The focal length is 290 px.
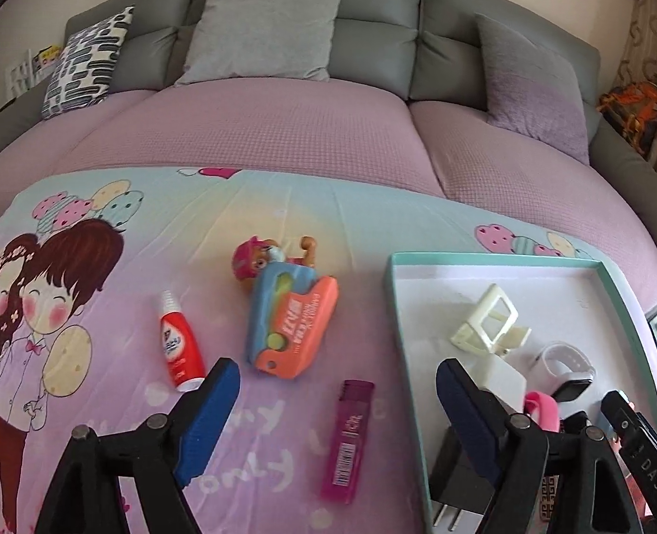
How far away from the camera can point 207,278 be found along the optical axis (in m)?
0.222

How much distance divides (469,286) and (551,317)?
0.099m

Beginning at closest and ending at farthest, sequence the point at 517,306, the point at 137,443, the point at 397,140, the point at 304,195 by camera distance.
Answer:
1. the point at 137,443
2. the point at 517,306
3. the point at 304,195
4. the point at 397,140

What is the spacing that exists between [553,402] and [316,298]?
0.563 ft

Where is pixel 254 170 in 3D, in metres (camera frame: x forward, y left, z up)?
(0.367, 0.098, 0.129)

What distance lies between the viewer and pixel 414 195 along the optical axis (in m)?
0.327

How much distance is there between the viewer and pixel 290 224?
27.0 centimetres

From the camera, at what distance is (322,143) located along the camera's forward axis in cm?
39.8

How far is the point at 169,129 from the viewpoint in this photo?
0.412 metres

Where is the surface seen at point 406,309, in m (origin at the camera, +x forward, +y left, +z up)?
(0.220, -0.061, -0.032)

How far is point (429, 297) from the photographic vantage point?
0.746 feet

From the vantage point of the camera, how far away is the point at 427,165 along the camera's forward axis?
0.441 metres

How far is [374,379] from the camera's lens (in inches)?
7.25

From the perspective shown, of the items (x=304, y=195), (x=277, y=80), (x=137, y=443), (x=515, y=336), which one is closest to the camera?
(x=137, y=443)

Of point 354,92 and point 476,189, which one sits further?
point 354,92

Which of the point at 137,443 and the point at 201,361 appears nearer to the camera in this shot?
the point at 137,443

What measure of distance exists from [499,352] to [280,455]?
0.166 m

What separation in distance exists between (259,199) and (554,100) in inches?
33.51

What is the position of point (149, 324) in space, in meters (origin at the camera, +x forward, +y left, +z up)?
(0.190, 0.137, -0.042)

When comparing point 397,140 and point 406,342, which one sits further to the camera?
point 397,140

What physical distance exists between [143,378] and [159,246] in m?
0.124

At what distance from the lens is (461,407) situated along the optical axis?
0.081 metres

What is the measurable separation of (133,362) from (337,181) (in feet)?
0.911
